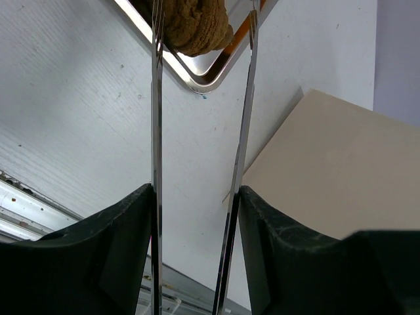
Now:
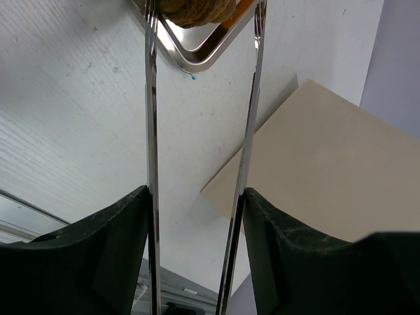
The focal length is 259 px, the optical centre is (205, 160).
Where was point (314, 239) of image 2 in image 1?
on the gripper
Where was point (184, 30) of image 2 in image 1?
[192, 59]
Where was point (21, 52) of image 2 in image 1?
[70, 90]
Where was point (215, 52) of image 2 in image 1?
[221, 74]
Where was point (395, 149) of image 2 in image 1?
[403, 141]
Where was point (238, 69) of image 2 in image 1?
[244, 87]
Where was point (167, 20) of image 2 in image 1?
[178, 53]
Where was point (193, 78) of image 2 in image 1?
[205, 98]
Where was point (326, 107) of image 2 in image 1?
[331, 112]
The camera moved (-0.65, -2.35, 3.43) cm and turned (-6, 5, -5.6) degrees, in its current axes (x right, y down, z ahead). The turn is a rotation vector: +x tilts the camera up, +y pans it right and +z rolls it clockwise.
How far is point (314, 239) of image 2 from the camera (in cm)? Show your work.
In image 1: it moves with the camera, so can't triangulate
Depth ≈ 6.8 cm
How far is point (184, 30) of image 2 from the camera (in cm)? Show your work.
In image 1: (192, 59)
Lens distortion: small
With the camera's turn undone = (192, 59) rotated by (6, -5, 5.6) degrees = (180, 24)
Shift in y = 24 - 30 = -6 px, too small to triangulate
Depth ≈ 24.7 cm
